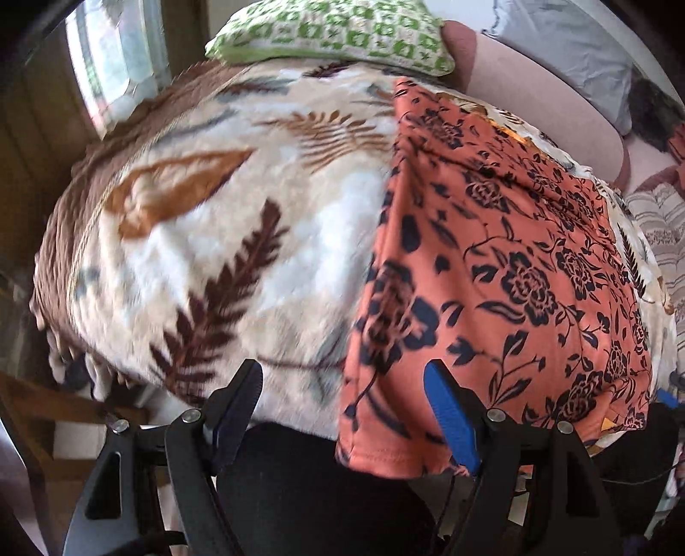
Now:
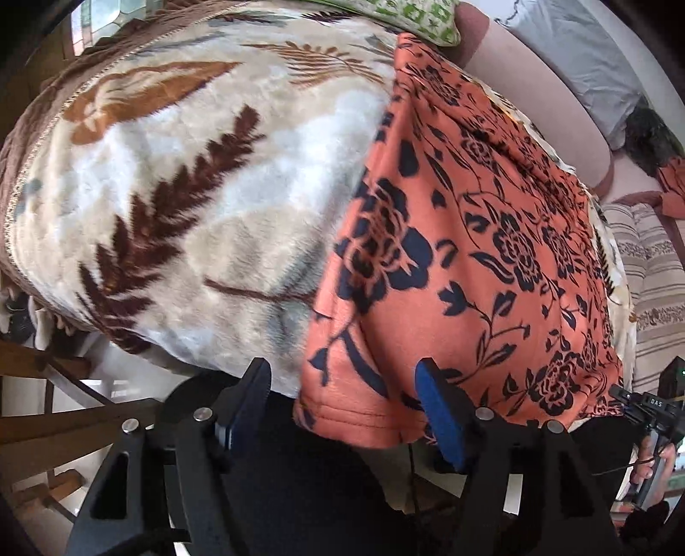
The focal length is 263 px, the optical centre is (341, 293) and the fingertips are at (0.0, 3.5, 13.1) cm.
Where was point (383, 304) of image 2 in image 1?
[399, 364]
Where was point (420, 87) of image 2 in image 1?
[420, 142]
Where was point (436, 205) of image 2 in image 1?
[440, 271]
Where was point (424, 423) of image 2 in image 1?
[448, 456]
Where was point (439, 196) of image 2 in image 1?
[443, 260]
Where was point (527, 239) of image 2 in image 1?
[540, 272]
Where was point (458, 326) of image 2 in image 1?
[468, 373]
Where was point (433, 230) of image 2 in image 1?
[438, 295]
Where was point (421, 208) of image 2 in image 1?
[426, 278]
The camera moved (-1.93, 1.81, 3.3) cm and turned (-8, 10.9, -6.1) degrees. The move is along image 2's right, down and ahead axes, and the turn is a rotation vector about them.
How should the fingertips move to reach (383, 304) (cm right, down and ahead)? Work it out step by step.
Match in image 1: (399, 364)
Lens distortion: small
Without the rotation = (399, 364) rotated by (8, -10.9, 6.1) degrees = (342, 328)
Parallax in x = 342 - 383 = -41 px
Pixels from centre = 342 - 341 = 1 px
Depth = (focal length × move right - pixels from centre × move ahead) / parallax = (263 × (-1.93) - 1 × 3.3) / (-41) = (-507.59 - 3.3) / (-41) = -510.89 / (-41) = 12.5 cm
Right of the camera = (x - centre x) × depth / focal length = (383 - 341) × 12.5 / 263 = 2.0 cm
Down from the camera = (y - centre y) × depth / focal length = (304 - 293) × 12.5 / 263 = 0.5 cm
From the fingertips = (right, down, depth) - fingertips = (2.0, 0.5, 12.5) - (0.0, 3.5, 13.1) = (2.0, -3.0, -0.6) cm
Between the fingers? no
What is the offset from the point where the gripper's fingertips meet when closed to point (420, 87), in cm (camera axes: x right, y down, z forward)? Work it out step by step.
Match in image 1: (420, 142)
Lens distortion: too large to triangulate
Depth ≈ 19.2 cm
Right of the camera ≈ 7.8 cm
Down from the camera ≈ -20.5 cm
From the fingertips = (right, down, depth) - fingertips = (7.8, -20.5, 19.2) - (0.0, 3.5, 13.1) = (7.8, -24.0, 6.1) cm
Between the fingers? no
